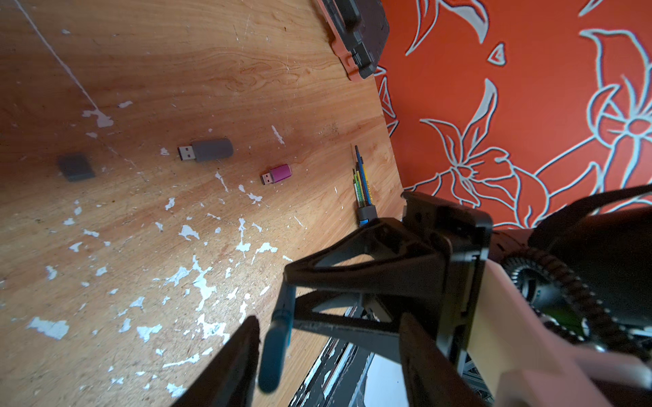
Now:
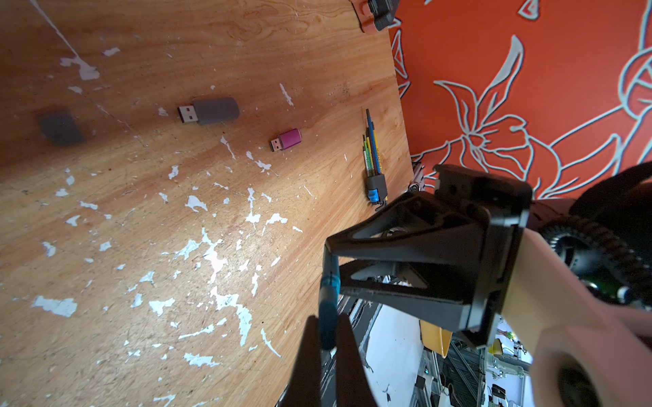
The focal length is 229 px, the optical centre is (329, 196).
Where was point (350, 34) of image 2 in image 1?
[338, 82]
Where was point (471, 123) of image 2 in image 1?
[458, 156]
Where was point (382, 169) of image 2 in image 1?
[374, 200]
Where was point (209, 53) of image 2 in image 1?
[208, 103]
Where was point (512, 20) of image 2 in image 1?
[483, 66]
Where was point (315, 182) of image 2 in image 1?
[306, 213]
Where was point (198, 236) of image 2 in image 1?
[189, 263]
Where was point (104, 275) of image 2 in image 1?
[97, 299]
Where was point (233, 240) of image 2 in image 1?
[222, 268]
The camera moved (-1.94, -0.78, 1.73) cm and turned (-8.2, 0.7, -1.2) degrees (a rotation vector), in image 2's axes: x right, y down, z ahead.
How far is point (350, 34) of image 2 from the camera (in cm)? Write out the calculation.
In image 1: (338, 82)
Lens distortion: small, but non-square pixels can throw off triangulation
Depth: about 38.5 cm
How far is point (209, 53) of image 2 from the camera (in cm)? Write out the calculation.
In image 1: (208, 103)
Lens distortion: small, but non-square pixels can throw off triangulation
Depth: about 20.5 cm
